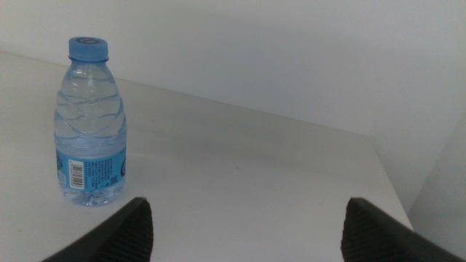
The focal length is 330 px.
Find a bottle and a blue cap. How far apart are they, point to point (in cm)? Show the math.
Bottle: pixel (89, 113), depth ≈ 30.2 cm
Blue cap: pixel (88, 47), depth ≈ 28.3 cm
Difference across the image ≈ 5.5 cm
Depth difference = 30.2 - 28.3 = 1.9 cm
Straight-line distance = sqrt(difference across the image^2 + depth difference^2) = sqrt(5.5^2 + 1.9^2) = 5.8 cm
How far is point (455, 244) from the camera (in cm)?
56.6
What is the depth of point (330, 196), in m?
0.447
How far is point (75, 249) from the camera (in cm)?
8.0
